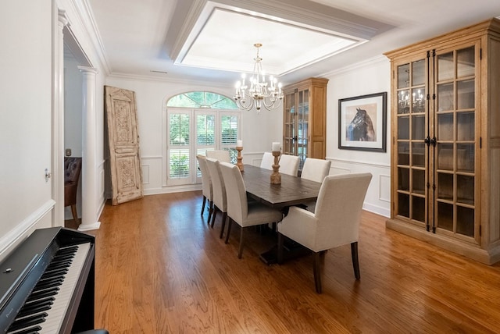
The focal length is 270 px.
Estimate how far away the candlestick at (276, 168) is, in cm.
314.6
